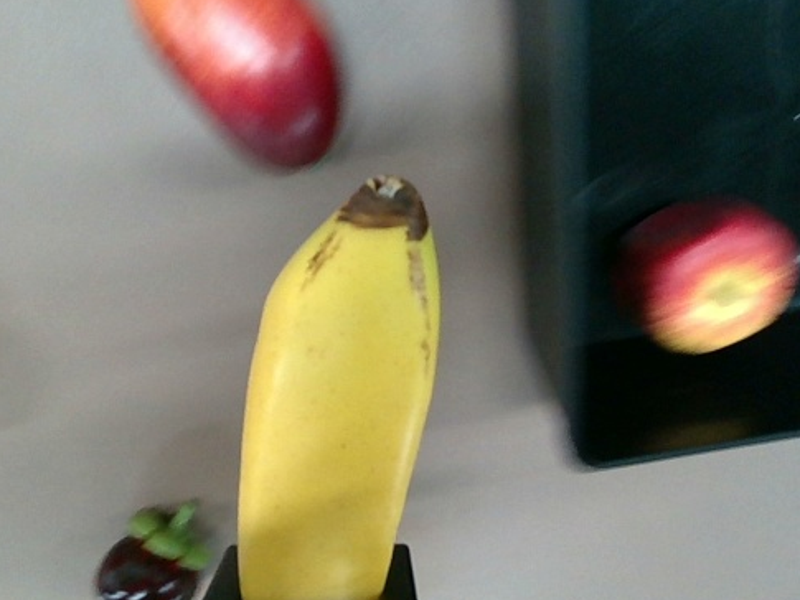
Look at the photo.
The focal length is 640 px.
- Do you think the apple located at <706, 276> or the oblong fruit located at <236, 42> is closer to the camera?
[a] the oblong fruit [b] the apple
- a
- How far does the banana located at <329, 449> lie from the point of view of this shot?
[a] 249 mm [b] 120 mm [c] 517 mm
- b
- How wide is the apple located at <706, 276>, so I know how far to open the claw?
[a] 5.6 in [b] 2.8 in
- b
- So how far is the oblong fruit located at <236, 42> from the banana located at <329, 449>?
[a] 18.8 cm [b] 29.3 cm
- a
